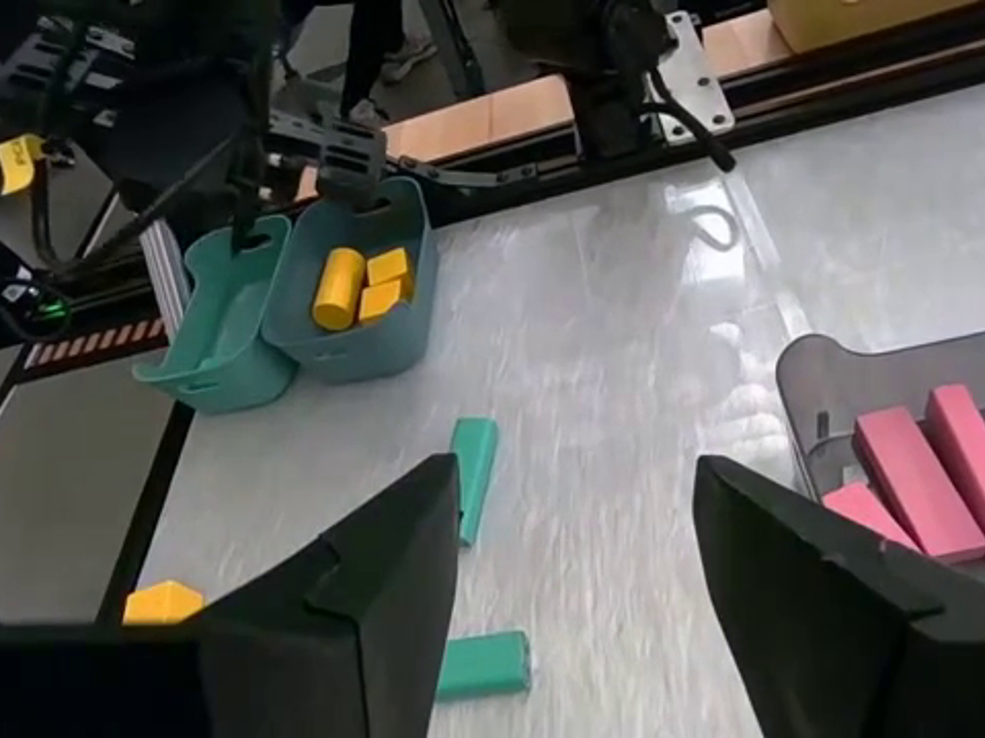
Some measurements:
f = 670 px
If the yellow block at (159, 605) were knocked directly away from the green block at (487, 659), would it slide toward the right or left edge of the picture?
Left.

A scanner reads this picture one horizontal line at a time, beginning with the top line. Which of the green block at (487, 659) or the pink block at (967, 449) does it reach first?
The pink block.

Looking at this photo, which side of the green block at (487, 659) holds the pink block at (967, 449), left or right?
Right.

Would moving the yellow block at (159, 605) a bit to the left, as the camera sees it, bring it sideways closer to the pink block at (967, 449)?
No.

